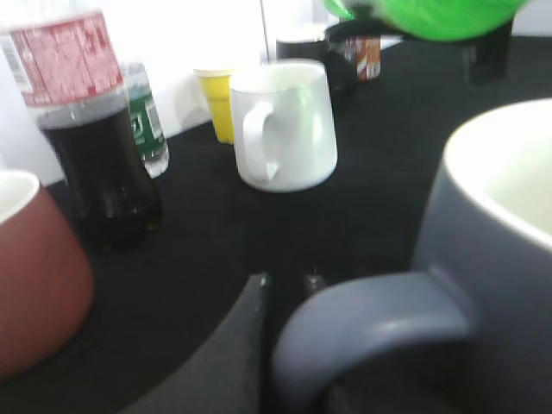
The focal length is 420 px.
How far from the camera would you say the surface at [526, 59] is, in millimeters? Write numbers in words. Five hundred forty-five millimetres.
What's the range from the camera to the white mug seen at [289, 125], in millimeters? Write numbers in words. Three hundred fourteen millimetres.
What is the depth value of the yellow cup seen at [216, 98], in millimeters? Write numbers in words. Four hundred twenty-four millimetres.
The surface at [122, 135] or the surface at [6, 105]: which one is farther away from the camera? The surface at [6, 105].
How far does the camera sit from the surface at [247, 210], in millimeters? Write numbers in words. Three hundred nineteen millimetres.
I want to know how far the surface at [430, 87] is from the camera. I need it in millimeters. Write numbers in words. Five hundred two millimetres.
what depth is the surface at [153, 221] at
I need it in millimeters. Write numbers in words. Three hundred five millimetres.
I'm checking: the surface at [98, 266] further than 560 millimetres from the camera? No.
